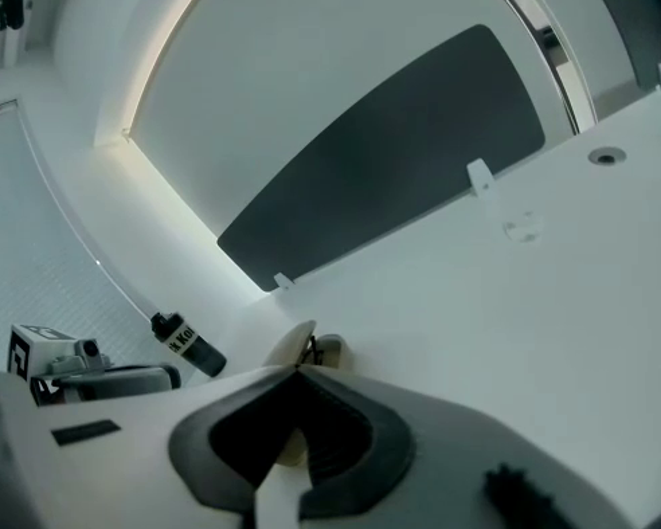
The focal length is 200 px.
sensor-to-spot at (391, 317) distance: 26.6 cm.
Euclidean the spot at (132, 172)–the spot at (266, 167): 64.6 cm.
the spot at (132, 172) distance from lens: 58.0 cm.
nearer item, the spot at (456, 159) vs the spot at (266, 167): The spot at (456, 159).
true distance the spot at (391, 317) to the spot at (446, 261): 11.3 cm.
